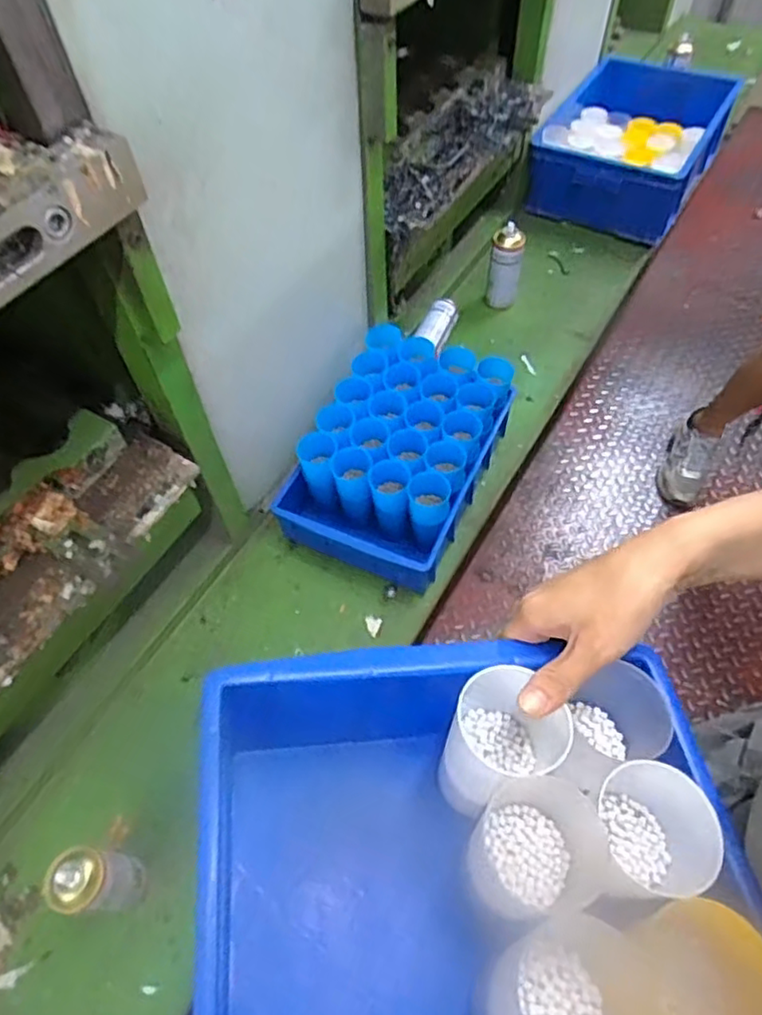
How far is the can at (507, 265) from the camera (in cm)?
127.6
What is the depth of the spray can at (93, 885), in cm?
73.1
